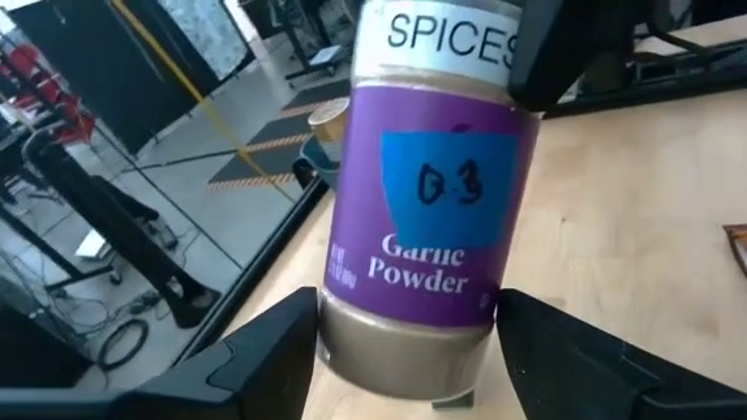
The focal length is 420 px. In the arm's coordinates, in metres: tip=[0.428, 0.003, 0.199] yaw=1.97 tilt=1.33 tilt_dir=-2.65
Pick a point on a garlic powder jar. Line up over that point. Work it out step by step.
Garlic powder jar: pixel (428, 223)
Where the gripper would land: (411, 312)
Gap right in the picture ≈ 0.014 m
Gap up in the picture ≈ -0.006 m, after correcting for the viewing angle (in raw pixels, the point is above the landing spot)
Picture right, in the arm's axes = (cos(yaw), sin(yaw)) = (cos(1.97), sin(1.97)) = (-0.389, 0.921)
Picture up, in the arm's axes = (-sin(yaw), cos(yaw)) = (-0.921, -0.389)
Move = gap right × picture right + gap up × picture up = 0.014 × (-0.389, 0.921) + (-0.006) × (-0.921, -0.389) = (0.000, 0.015) m
Goal = tip + move = (0.428, 0.003) + (0.000, 0.015) = (0.428, 0.018) m
Distance to move = √(0.000² + 0.015²) = 0.015 m
Lined up to begin with (within 0.02 m)? 0.015 < 0.02, so yes
